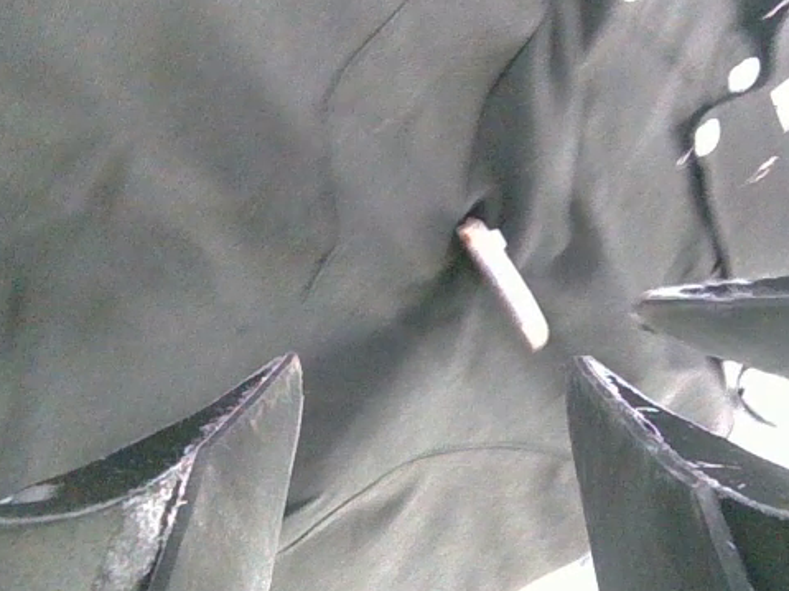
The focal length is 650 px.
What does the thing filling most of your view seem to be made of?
It seems to be made of soft fabric.
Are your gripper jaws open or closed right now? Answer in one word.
Open
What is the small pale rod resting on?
Creased dark grey cloth
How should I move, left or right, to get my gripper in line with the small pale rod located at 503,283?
The small pale rod located at 503,283 lies to the gripper's right.
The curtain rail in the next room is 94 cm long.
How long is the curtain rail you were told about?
94 cm long
